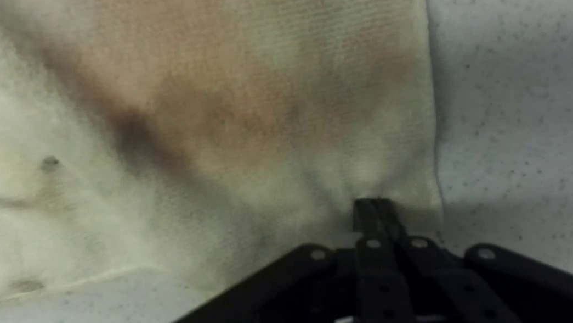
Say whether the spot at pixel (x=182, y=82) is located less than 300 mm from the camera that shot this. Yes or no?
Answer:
yes
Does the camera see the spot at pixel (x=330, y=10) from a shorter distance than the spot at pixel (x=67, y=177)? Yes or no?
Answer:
yes
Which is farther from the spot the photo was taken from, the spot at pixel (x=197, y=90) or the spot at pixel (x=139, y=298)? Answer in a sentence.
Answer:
Checking the spot at pixel (x=197, y=90) against the spot at pixel (x=139, y=298), the farther from the camera turns out to be the spot at pixel (x=139, y=298).
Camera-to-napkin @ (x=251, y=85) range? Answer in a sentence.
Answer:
The estimated depth of the napkin @ (x=251, y=85) from the camera is 143 mm.
